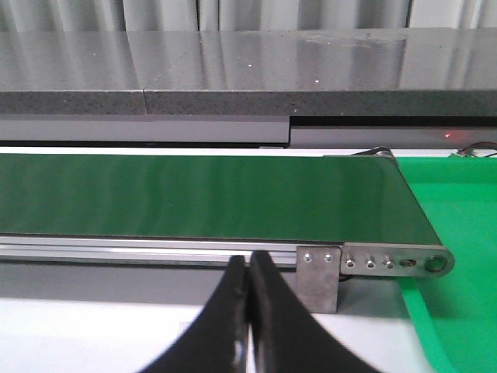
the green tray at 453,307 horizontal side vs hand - right
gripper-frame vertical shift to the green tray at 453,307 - down by 14 cm
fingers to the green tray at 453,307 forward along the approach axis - 15 cm
